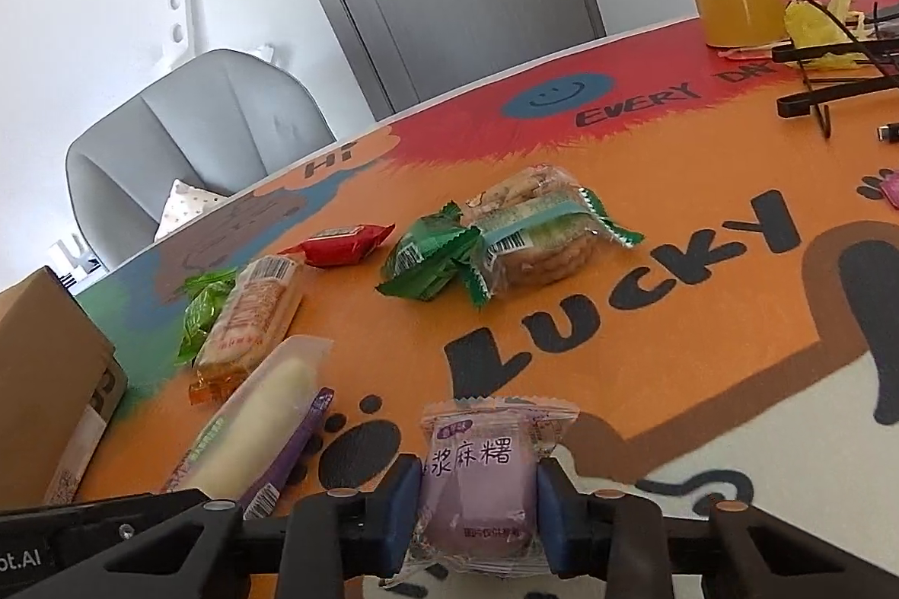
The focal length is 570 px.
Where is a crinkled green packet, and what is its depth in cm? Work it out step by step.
Position in the image: (431, 254)
Edges: (431, 298), (435, 213)
Apparent size = sqrt((435 - 431)^2 + (298 - 213)^2) = 85 px
True size: about 4.2 cm
Depth = focal length * true size / apparent size = 570 * 4.2 / 85 = 28.2 cm
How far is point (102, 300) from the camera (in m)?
0.501
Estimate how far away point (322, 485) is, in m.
0.211
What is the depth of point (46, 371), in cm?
25.6
